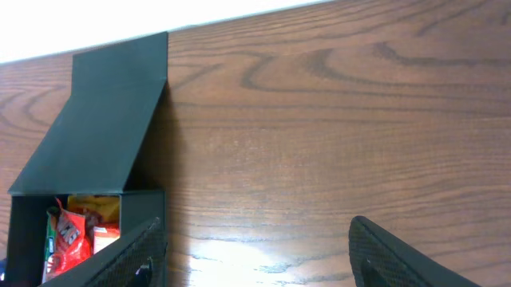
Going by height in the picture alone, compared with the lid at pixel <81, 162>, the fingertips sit lower.
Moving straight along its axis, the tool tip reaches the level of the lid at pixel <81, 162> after 22.8 cm.
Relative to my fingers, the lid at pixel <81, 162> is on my left.
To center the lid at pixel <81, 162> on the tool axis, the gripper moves 23.2 cm to the left and 9.6 cm down.
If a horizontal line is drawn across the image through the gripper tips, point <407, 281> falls below it.
